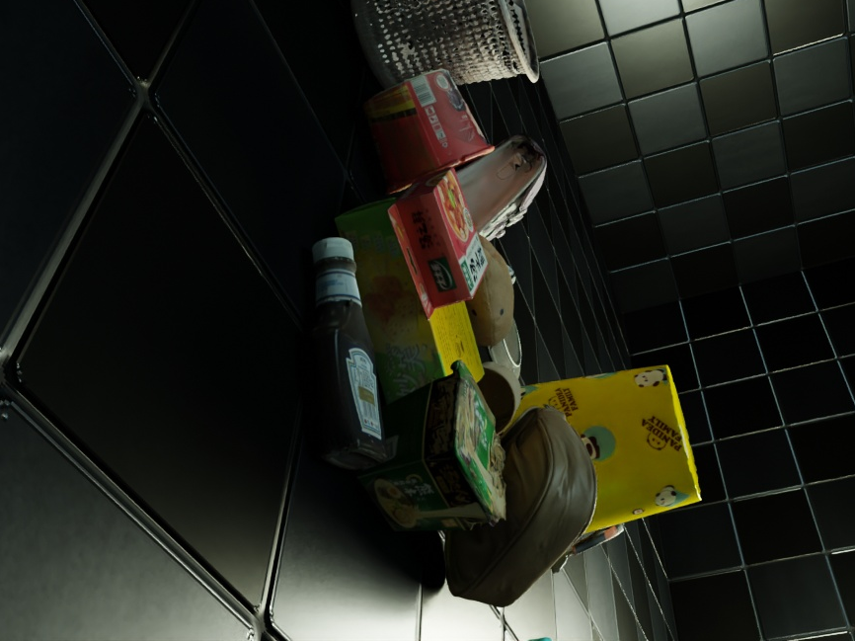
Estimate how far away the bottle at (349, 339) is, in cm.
76.0
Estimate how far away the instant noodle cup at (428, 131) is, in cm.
105.4
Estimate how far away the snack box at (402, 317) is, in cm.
94.0
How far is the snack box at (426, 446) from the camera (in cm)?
80.7
